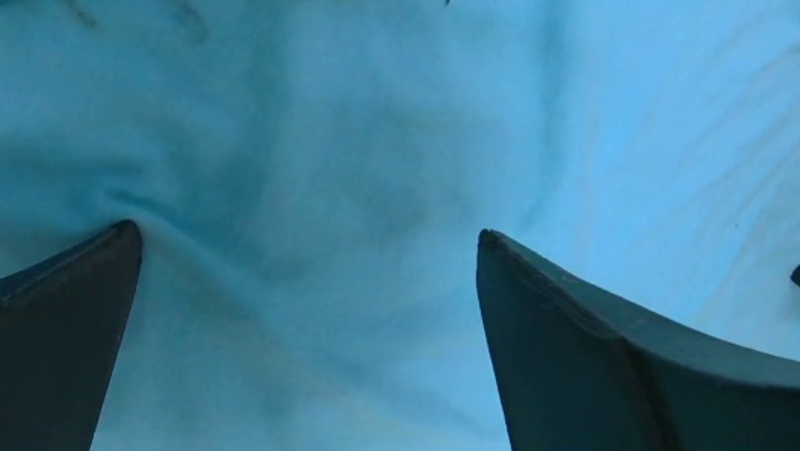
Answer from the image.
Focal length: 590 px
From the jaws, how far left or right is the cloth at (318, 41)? 0.3 centimeters to the right.
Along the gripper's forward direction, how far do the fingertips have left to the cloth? 4.7 centimeters.
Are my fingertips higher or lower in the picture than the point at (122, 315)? Higher.
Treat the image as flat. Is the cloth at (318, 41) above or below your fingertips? Above.
